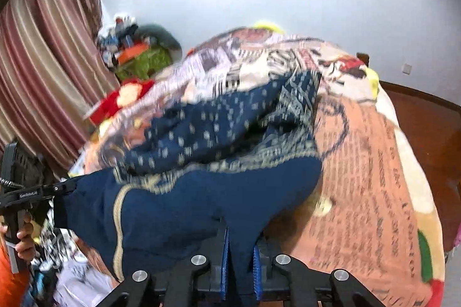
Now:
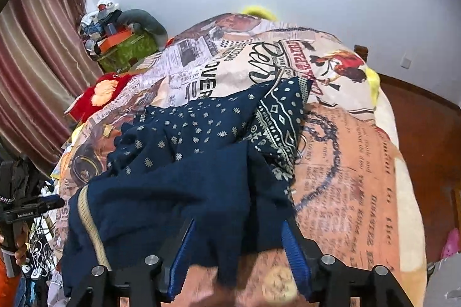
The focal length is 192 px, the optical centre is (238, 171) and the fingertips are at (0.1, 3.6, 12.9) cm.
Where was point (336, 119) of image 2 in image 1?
[343, 101]
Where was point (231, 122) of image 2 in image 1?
[260, 102]
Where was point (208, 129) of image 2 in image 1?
[240, 110]
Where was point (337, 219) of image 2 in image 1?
[353, 164]
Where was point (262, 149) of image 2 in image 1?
[288, 118]
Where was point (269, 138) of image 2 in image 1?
[292, 111]
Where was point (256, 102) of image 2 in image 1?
[278, 88]
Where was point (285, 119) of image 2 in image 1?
[303, 98]
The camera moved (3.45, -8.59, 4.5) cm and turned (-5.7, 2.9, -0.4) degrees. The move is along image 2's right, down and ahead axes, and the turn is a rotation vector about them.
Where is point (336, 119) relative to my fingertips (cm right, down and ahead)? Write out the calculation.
Same point in image 1: (343, 101)
Lens distortion: too large to triangulate
Depth ≈ 27.0 cm
Right of the camera ≈ 15.6 cm
Down from the camera ≈ -8.4 cm
From the fingertips = (right, down, depth) - fingertips = (15.6, -8.4, 27.0) - (0.1, 3.6, 12.9) = (15.5, -12.0, 14.1) cm
Would closing now pinch that exact spot? no
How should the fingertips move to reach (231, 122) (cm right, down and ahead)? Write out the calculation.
Same point in image 1: (260, 102)
Lens distortion: too large to triangulate
Depth ≈ 25.2 cm
Right of the camera ≈ -1.0 cm
Down from the camera ≈ -6.7 cm
From the fingertips = (right, down, depth) - fingertips = (-1.0, -6.7, 25.2) - (0.1, 3.6, 12.9) = (-1.1, -10.3, 12.3) cm
Would closing now pinch that exact spot? no
